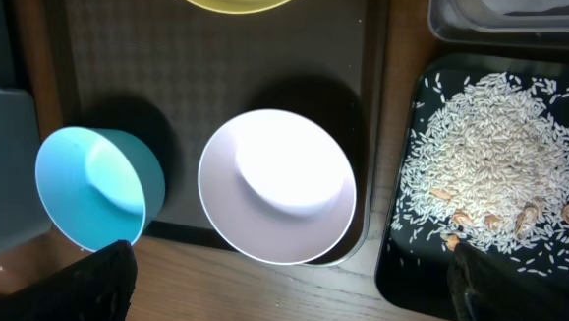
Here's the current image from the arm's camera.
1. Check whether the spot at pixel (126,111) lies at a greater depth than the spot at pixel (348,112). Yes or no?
yes
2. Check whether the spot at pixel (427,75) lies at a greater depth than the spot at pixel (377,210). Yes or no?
no
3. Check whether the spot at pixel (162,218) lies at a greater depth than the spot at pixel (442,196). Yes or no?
yes
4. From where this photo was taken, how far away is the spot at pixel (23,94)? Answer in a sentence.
I'd say 32.4 cm.
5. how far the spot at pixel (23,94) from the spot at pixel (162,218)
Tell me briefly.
19.0 cm
